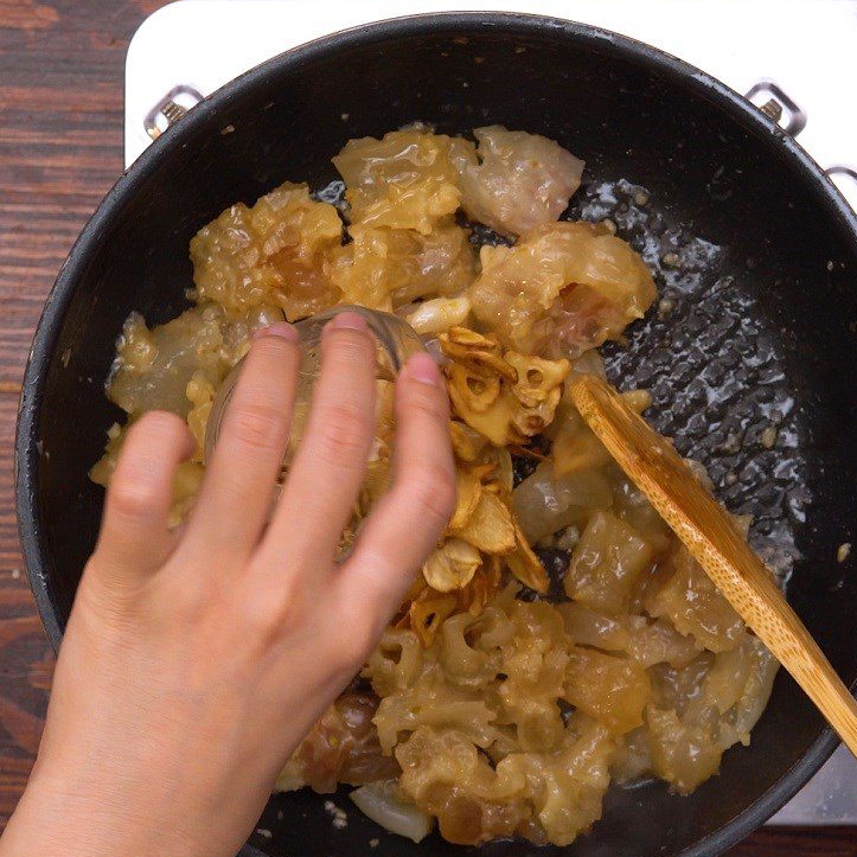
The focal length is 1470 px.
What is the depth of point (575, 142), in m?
0.48
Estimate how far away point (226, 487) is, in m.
0.33
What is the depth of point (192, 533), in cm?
33.1
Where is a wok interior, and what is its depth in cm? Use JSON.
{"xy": [688, 202], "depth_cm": 47.9}
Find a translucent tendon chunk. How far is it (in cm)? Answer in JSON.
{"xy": [561, 289], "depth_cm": 45.7}
